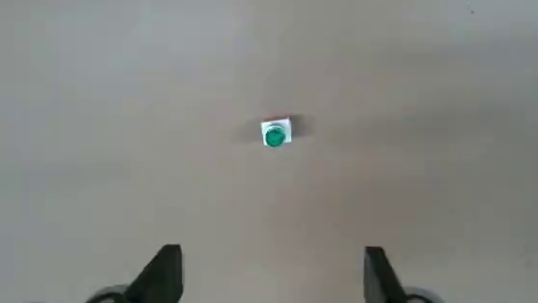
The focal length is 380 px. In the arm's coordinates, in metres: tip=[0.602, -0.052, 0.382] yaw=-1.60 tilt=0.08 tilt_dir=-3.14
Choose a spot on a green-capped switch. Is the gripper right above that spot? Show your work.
Green-capped switch: at (277, 132)
Spot straight below the gripper: (292, 114)
Error right in the image: about -0.018 m
Error up in the image: about -0.012 m
Image right, in the arm's axes = (cos(yaw), sin(yaw)) = (cos(-1.60), sin(-1.60)) = (-0.029, -1.000)
Image up, in the arm's axes = (-sin(yaw), cos(yaw)) = (1.000, -0.029)
Move = error right * image right + error up * image up = -0.018 * (-0.029, -1.000) + (-0.012) * (1.000, -0.029) = (-0.011, 0.018) m
Goal = tip + move = (0.602, -0.052) + (-0.011, 0.018) = (0.591, -0.034) m
Distance to move = sqrt((-0.011)^2 + 0.018^2) = 0.021 m
Lined up (within 0.02 m)? 0.021 >= 0.02, so no
